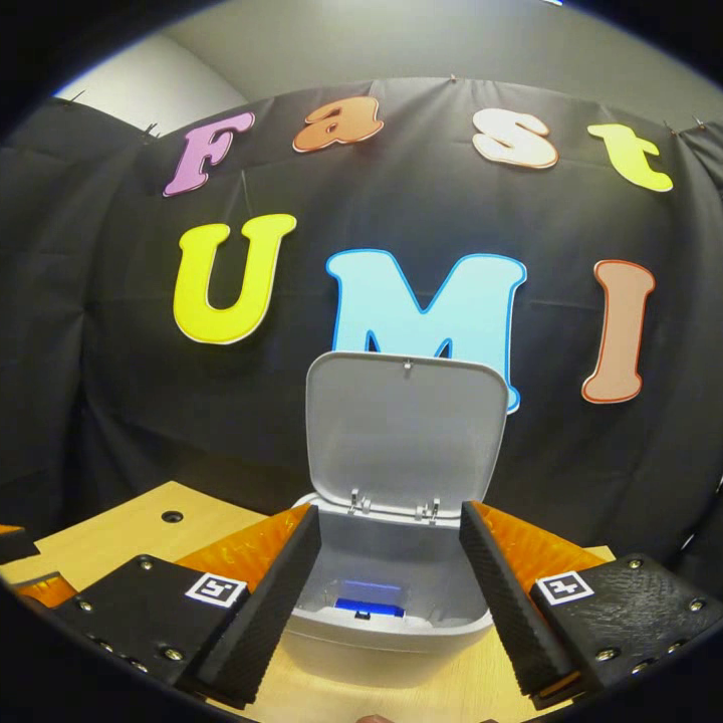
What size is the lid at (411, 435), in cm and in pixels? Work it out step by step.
True size ≈ 19.2 cm
Edges: (307, 426), (500, 443)
Apparent size = √((500 − 307)² + (443 − 426)²) = 194 px
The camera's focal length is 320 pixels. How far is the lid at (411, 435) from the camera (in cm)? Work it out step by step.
Depth = focal length × true size ÷ apparent size = 320 × 19.2 ÷ 194 = 31.7 cm
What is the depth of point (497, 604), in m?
0.077
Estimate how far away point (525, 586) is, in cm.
7.2
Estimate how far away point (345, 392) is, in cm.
29.6
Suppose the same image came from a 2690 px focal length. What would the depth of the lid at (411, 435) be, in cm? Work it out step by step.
Depth = focal length × true size ÷ apparent size = 2690 × 19.2 ÷ 194 = 266.2 cm
